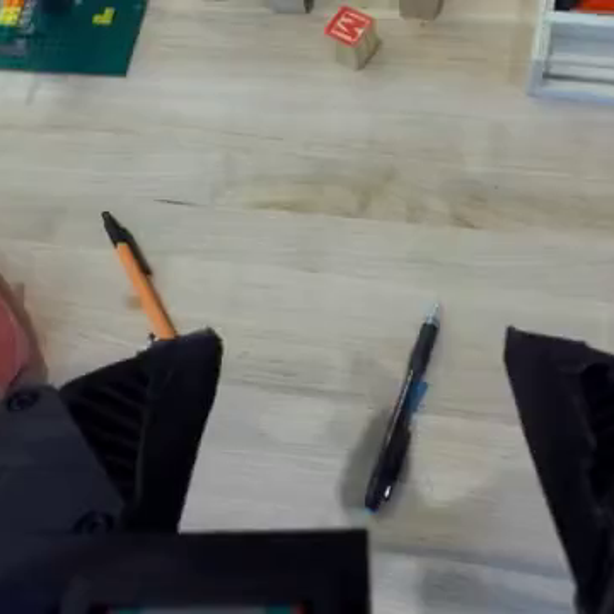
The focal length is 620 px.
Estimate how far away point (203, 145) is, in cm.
49.9
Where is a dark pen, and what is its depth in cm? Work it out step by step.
Pixel: (401, 410)
Edge pixels: (373, 512), (439, 313)
Size in pixels = √((439 − 373)² + (512 − 313)²) = 210 px
Real size ≈ 13.8 cm
Distance from the camera = focal length × real size / size in pixels = 620 × 13.8 / 210 = 40.7 cm
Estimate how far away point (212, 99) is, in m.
0.512
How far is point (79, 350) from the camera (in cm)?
45.9
